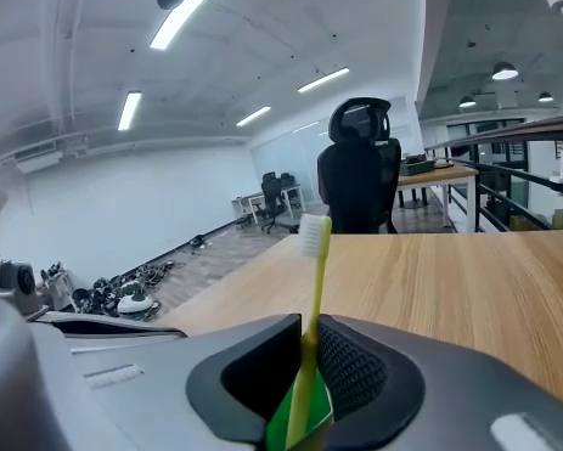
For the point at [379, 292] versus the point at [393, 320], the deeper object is the point at [379, 292].
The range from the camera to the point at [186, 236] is 4.72m.
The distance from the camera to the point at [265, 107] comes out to 4.12m.
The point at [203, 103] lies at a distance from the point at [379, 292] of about 5.64m.
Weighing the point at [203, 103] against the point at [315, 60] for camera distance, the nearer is the point at [315, 60].
